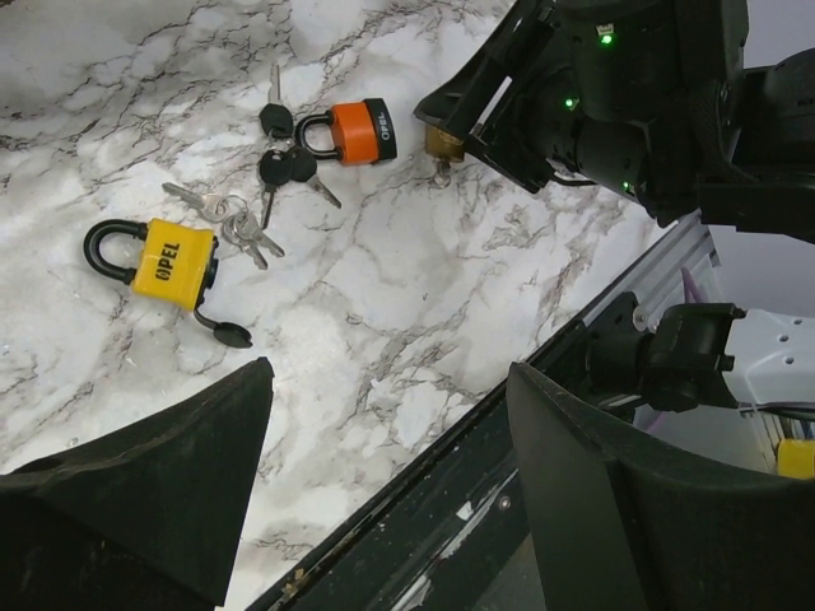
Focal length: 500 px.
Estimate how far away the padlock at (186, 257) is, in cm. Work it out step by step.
True size: about 4.5 cm
Opposite edges: (163, 299), (203, 229)
Apparent size = sqrt((203 - 163)^2 + (299 - 229)^2) = 81 px
Distance = focal length * true size / apparent size = 500 * 4.5 / 81 = 27.8 cm
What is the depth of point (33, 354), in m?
0.263
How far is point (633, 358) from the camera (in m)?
0.468
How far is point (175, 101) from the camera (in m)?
0.309
